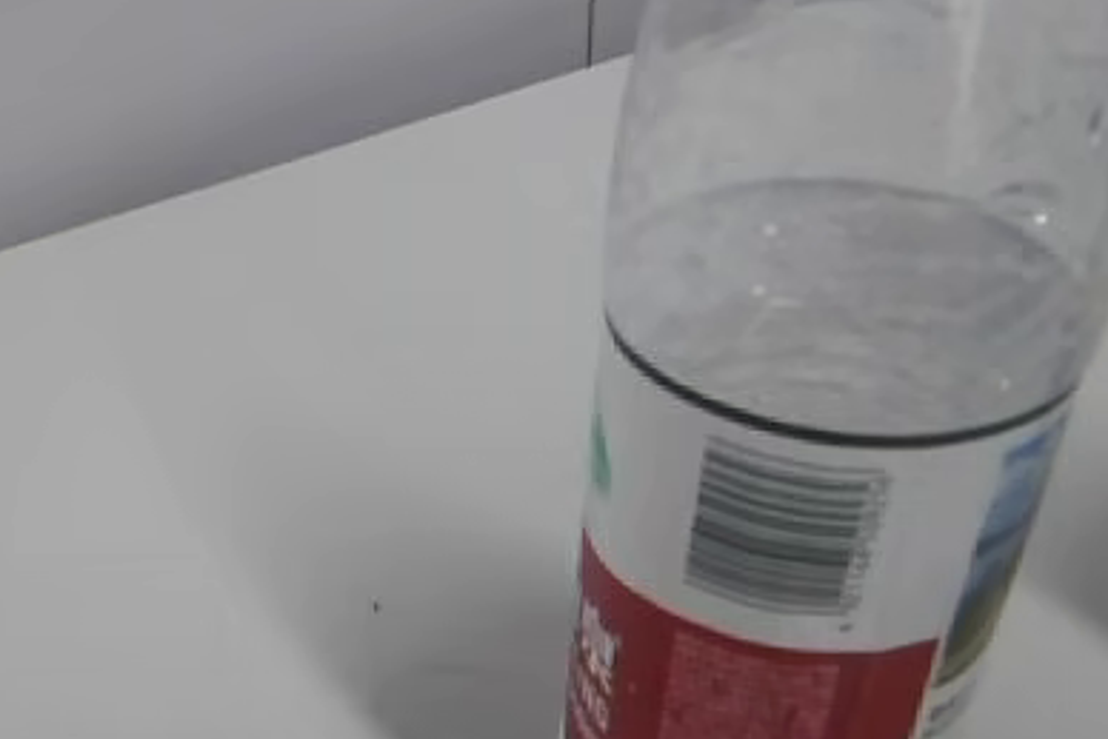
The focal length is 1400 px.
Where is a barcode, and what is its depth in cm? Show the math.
Pixel: (786, 526)
Endpoints: (695, 516), (869, 549)
Span in the image = sqrt((869 - 695)^2 + (549 - 516)^2) = 177 px
Real span ≈ 2.1 cm
Depth = focal length * real span / span in the image = 1400 * 2.1 / 177 = 16.6 cm
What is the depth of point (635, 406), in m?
0.182
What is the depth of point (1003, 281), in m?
0.166
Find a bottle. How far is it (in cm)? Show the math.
Pixel: (906, 27)
Endpoints: (605, 337), (1065, 426)
Span in the image = sqrt((1065 - 605)^2 + (426 - 337)^2) = 469 px
Real span ≈ 5.7 cm
Depth = focal length * real span / span in the image = 1400 * 5.7 / 469 = 17.0 cm
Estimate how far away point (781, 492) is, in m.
0.172
